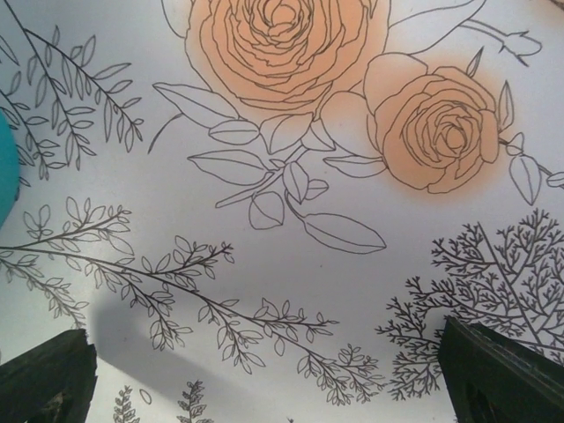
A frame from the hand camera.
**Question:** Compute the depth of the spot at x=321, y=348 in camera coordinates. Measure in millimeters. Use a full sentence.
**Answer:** The spot at x=321, y=348 lies at roughly 98mm from the camera.

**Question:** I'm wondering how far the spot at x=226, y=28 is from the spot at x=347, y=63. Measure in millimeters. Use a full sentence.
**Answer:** Taking depth into account, the spot at x=347, y=63 and the spot at x=226, y=28 are 27mm apart.

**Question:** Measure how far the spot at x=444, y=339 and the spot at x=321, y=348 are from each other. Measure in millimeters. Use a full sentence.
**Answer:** As the crow flies, the spot at x=444, y=339 to the spot at x=321, y=348 is 31mm.

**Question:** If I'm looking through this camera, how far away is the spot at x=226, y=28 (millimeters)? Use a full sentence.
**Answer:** Relative to the camera, the spot at x=226, y=28 sits at a depth of 79mm.

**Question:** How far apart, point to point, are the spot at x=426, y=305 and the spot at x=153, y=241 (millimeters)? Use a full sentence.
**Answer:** The spot at x=426, y=305 and the spot at x=153, y=241 sit about 69mm from each other.

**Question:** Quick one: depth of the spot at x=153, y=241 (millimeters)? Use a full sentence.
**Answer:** The estimated depth of the spot at x=153, y=241 from the camera is 91mm.

